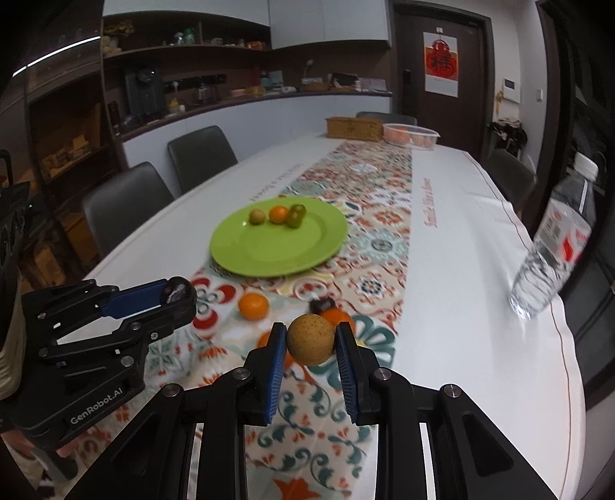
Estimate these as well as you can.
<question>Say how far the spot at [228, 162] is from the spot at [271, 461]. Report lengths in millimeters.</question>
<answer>1309</answer>
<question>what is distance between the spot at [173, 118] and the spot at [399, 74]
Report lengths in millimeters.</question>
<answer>1910</answer>
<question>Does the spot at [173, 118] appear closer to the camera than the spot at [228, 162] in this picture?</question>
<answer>yes</answer>
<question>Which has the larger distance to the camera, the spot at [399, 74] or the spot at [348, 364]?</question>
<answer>spot at [399, 74]</answer>
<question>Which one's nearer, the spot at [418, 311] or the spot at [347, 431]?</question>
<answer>spot at [347, 431]</answer>
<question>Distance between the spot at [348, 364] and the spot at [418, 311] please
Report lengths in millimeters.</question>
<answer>203</answer>
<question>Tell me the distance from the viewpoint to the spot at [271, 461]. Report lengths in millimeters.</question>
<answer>143</answer>
